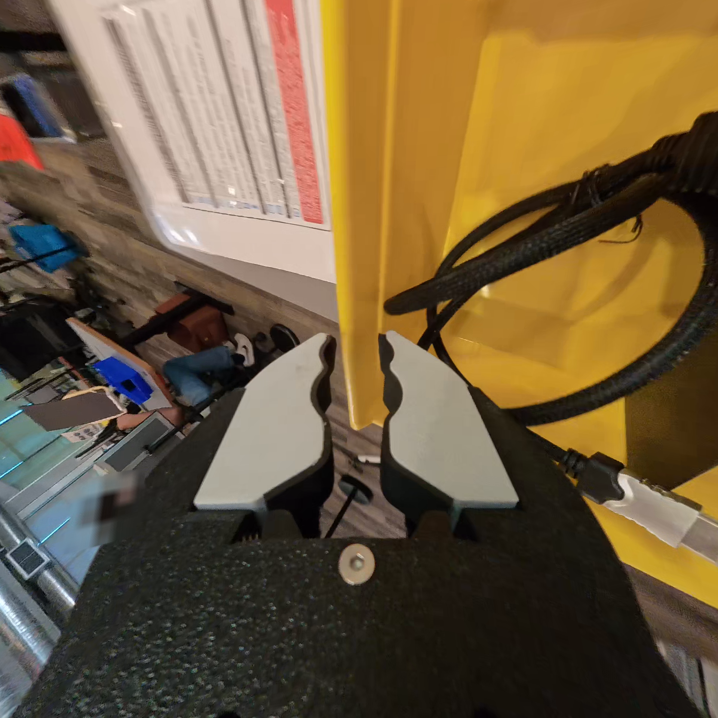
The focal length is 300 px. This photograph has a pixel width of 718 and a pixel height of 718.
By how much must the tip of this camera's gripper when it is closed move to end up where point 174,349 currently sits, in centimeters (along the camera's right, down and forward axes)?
(-199.4, -8.9, 311.1)

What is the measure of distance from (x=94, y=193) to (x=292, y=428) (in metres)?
2.908

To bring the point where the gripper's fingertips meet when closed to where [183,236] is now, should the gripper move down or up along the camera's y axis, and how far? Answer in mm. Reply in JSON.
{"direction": "up", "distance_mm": 124}

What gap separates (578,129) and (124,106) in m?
0.336

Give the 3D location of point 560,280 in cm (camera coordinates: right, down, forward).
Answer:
(11.6, -4.5, 17.3)

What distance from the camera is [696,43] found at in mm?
104

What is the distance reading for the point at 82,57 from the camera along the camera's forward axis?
24.2cm

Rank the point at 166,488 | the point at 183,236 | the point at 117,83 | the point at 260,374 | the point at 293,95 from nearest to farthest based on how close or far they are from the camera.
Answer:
the point at 166,488
the point at 260,374
the point at 293,95
the point at 117,83
the point at 183,236

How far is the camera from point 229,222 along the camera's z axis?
28.0cm

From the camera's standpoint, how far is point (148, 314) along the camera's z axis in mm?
3007

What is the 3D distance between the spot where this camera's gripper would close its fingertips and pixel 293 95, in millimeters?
158

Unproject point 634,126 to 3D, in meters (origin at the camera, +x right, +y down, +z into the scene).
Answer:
(0.112, -0.095, 0.123)

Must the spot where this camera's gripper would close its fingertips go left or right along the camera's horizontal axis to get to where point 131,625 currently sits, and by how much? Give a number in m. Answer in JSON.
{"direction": "left", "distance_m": 0.032}

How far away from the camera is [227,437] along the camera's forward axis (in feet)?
0.254

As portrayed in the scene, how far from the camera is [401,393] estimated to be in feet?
0.302

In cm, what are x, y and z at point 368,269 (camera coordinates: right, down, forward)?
(0.4, -3.7, 12.4)

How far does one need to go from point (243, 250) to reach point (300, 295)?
0.071m

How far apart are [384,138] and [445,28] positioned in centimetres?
4.5

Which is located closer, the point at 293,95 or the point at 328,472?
the point at 328,472

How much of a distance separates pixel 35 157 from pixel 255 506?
3.279 meters

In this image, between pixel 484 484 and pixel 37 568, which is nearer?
pixel 484 484

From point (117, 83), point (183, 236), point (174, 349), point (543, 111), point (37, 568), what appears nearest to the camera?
point (543, 111)

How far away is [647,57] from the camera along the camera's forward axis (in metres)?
0.111

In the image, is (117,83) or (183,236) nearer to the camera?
(117,83)

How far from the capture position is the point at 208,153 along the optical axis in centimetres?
24.1

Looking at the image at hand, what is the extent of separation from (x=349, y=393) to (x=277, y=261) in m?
0.177

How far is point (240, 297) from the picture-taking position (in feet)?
6.542
